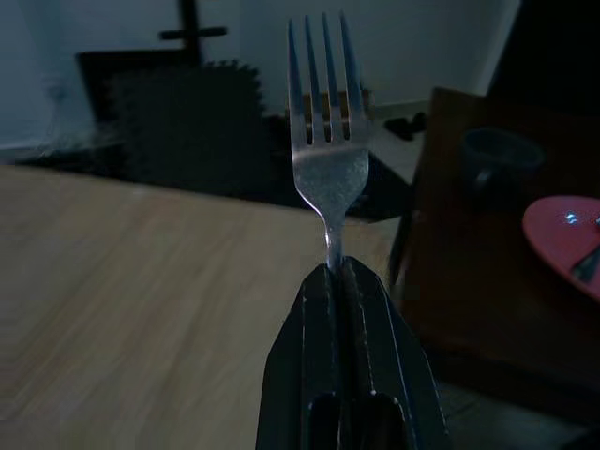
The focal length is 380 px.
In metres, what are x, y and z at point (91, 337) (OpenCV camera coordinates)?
(-0.141, 0.076, 0.254)

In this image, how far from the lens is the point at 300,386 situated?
2.64 inches

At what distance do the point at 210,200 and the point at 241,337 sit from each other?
0.16m

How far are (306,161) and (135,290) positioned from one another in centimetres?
22.3

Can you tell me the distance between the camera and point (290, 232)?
34.5 cm

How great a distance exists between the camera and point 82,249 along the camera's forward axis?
12.53 inches

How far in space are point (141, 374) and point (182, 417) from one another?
4.0 cm

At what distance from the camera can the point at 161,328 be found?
26.3 centimetres

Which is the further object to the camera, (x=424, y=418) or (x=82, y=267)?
(x=82, y=267)

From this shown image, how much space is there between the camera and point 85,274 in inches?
11.74

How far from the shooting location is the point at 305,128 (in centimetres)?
12.3

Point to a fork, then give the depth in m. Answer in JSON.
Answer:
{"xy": [331, 173], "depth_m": 0.117}

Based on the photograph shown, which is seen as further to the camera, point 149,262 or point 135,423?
point 149,262

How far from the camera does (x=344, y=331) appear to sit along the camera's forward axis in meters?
0.08

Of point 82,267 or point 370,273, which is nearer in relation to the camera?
point 370,273

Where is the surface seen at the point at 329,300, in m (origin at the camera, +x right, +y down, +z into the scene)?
(0.006, 0.017, 0.085)

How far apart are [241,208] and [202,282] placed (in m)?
0.10

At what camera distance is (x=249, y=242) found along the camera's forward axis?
33.1 cm
